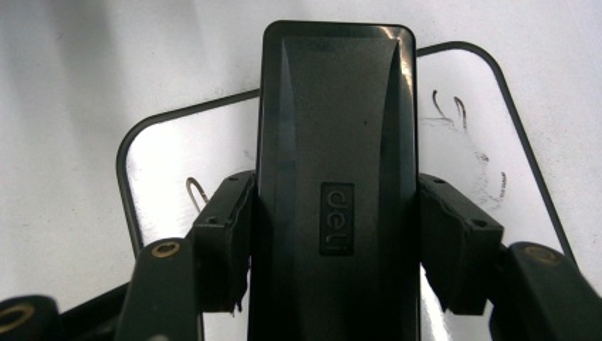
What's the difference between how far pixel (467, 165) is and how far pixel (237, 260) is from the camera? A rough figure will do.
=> 0.06 metres
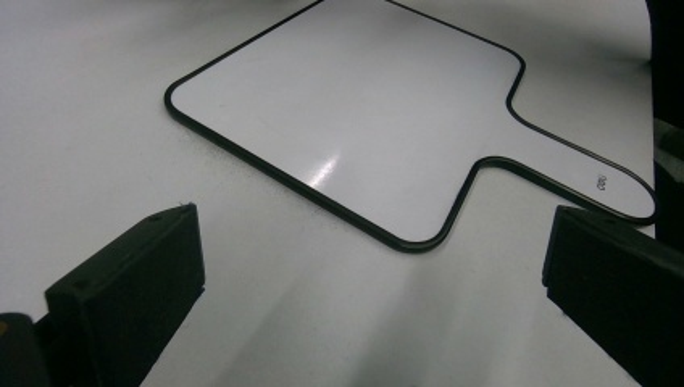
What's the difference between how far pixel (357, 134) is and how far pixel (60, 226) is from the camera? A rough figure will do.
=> 0.05 metres
